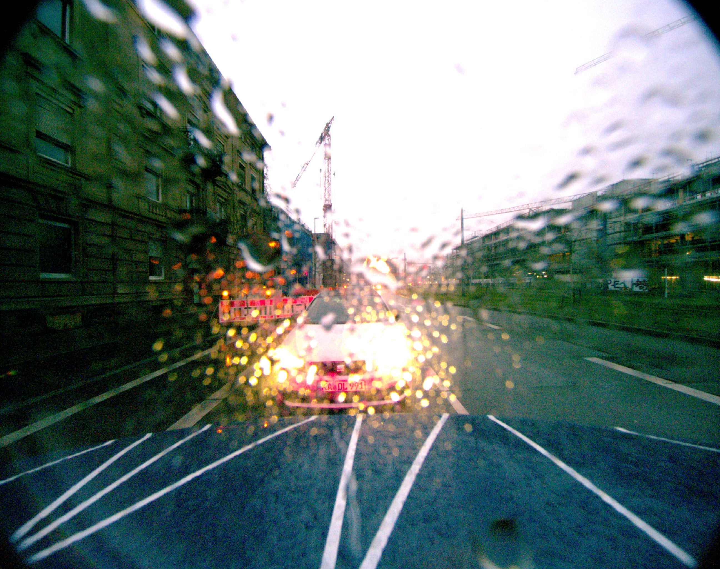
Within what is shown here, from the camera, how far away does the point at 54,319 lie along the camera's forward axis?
7.73 meters

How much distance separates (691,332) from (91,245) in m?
19.0

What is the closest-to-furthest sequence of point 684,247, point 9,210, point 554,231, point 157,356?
point 157,356 < point 9,210 < point 684,247 < point 554,231

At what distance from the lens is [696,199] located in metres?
35.1

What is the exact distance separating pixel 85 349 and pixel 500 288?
57.9 m

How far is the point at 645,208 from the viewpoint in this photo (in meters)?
41.9

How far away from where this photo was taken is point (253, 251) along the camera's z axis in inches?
836

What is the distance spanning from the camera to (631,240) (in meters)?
42.3

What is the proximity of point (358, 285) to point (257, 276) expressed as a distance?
997cm

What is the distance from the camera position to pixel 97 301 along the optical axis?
897 cm

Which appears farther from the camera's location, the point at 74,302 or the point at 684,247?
the point at 684,247

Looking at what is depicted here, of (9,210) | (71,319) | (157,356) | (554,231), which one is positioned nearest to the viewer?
(157,356)

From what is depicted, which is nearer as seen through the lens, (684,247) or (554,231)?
(684,247)

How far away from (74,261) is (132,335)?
3.28 metres

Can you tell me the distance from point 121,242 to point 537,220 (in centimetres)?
8787

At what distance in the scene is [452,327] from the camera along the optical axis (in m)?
8.90

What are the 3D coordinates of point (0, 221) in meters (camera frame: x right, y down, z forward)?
(-9.44, -1.72, 6.61)

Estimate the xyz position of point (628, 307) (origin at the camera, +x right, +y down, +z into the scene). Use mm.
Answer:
(15786, 1209, 14926)

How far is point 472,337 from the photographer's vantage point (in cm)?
732

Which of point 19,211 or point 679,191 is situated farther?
point 679,191

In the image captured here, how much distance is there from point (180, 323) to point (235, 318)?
91.1 inches

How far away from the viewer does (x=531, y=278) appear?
5964 cm

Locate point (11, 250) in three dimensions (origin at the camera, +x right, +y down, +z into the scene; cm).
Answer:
(-940, -99, 679)
